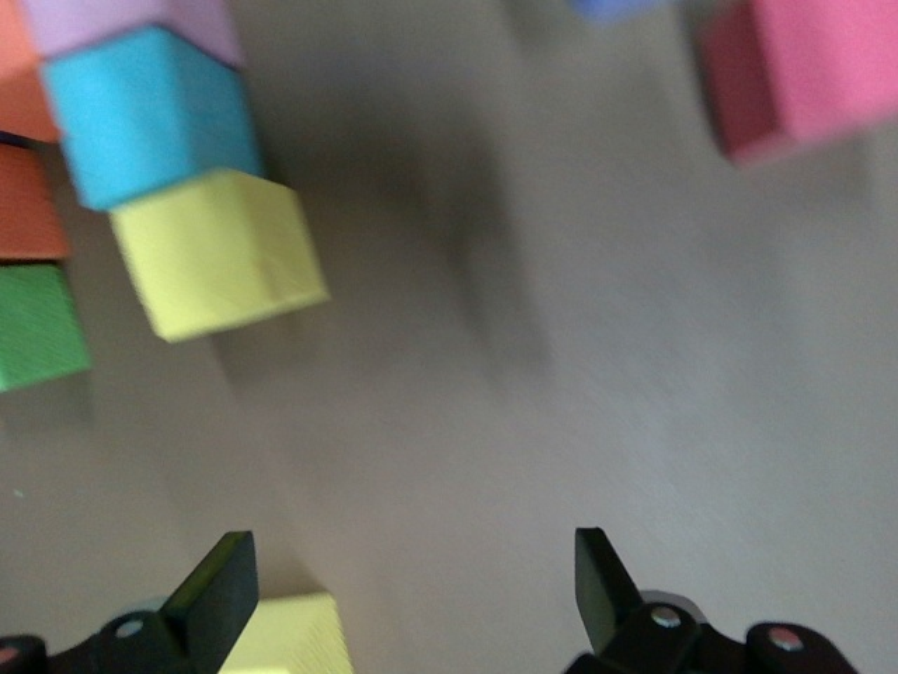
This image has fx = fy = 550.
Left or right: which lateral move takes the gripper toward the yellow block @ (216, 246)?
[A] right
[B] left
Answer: B
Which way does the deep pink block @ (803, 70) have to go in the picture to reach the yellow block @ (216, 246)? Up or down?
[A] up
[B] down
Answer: B
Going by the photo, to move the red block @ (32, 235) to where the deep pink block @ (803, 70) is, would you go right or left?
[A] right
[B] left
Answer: A
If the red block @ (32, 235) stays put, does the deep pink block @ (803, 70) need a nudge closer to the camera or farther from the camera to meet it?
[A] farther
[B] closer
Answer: A
